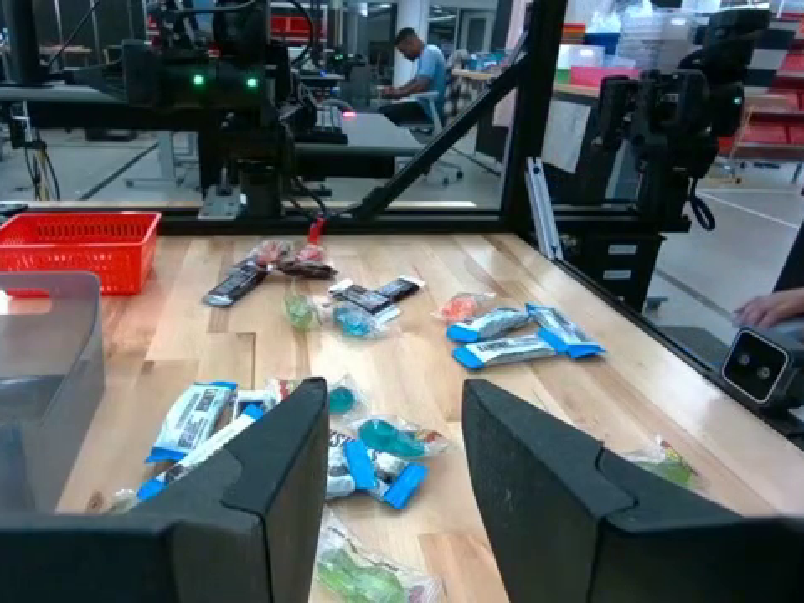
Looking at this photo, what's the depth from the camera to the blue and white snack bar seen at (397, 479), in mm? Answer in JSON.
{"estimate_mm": 309}
